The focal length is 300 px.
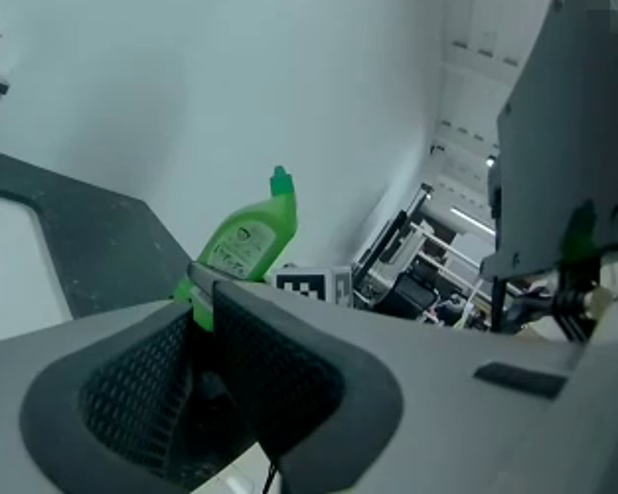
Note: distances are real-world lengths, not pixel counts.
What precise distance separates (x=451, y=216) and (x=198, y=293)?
6.083m

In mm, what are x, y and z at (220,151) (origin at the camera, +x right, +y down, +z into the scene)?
(-223, -243, 726)

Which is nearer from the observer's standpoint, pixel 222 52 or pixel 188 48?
pixel 188 48

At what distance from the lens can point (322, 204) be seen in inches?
64.90

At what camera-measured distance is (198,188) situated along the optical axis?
75.2cm

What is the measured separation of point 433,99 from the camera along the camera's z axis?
2750 mm

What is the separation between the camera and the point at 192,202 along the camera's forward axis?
2.519 ft

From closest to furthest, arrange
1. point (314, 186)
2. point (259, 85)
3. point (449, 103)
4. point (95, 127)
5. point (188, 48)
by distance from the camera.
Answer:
point (95, 127)
point (188, 48)
point (259, 85)
point (314, 186)
point (449, 103)

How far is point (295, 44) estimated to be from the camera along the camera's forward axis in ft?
2.299

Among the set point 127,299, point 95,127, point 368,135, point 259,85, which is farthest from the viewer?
point 368,135

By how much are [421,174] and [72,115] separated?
4809 mm

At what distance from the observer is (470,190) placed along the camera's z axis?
17.052ft

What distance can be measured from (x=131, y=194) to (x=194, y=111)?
239 mm

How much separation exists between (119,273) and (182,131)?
0.379m

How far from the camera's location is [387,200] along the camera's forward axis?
3290 mm

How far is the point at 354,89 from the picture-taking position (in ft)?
3.833

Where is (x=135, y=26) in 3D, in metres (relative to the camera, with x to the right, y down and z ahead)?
(-0.269, -0.354, 0.338)

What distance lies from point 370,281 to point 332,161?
244.4 cm

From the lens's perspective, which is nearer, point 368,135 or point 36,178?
point 36,178

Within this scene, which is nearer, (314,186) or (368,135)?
(314,186)

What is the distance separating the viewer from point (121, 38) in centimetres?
33.4

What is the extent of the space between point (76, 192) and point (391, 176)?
8.888 feet

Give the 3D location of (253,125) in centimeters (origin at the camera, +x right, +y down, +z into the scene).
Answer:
(-14.1, -33.0, 77.4)
